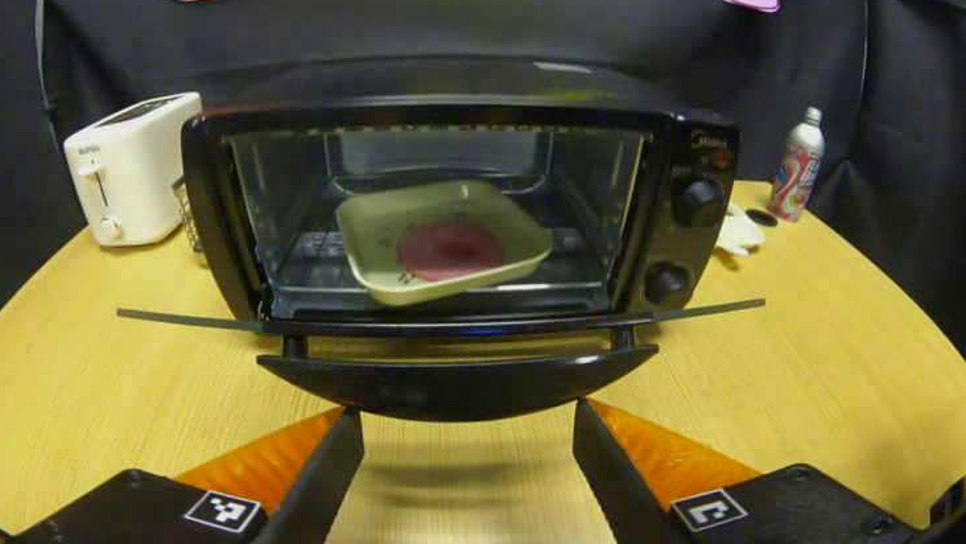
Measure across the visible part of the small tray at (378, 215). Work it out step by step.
Physical span ≈ 14.0 cm
Edges: (349, 258), (529, 215)
Span in pixels = √((529 - 349)² + (258 - 215)²) = 185 px
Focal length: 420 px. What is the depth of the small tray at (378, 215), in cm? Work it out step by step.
Distance from the camera = focal length × physical span / span in pixels = 420 × 14.0 / 185 = 31.8 cm
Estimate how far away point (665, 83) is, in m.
0.643
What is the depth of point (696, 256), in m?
0.256
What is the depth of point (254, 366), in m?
0.264
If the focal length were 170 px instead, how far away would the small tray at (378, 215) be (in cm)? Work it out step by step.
Distance from the camera = focal length × physical span / span in pixels = 170 × 14.0 / 185 = 12.9 cm
